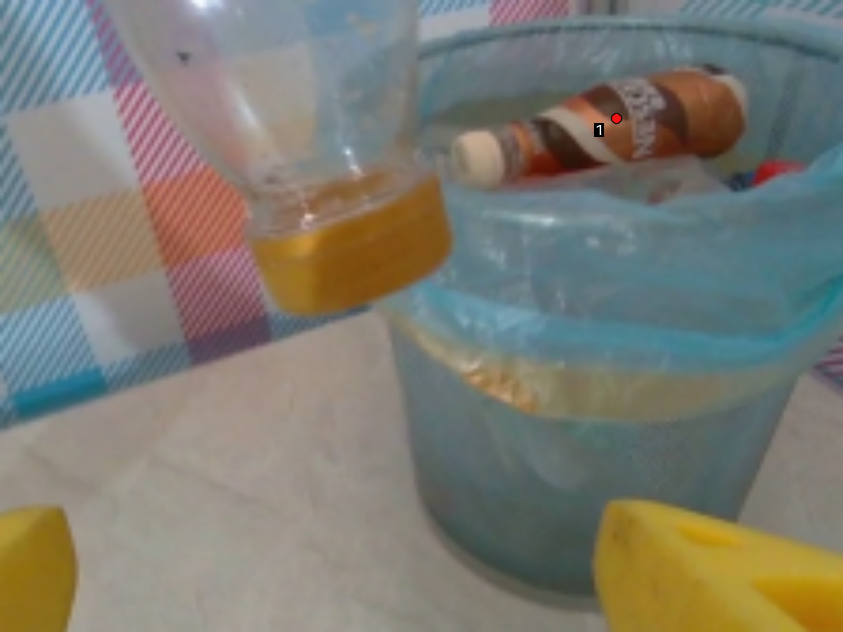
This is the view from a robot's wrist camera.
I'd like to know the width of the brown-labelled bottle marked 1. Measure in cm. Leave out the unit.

4.6

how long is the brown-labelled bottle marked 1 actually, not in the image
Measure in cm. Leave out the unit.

16.8

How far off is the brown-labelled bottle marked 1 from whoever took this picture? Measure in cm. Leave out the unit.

38.1

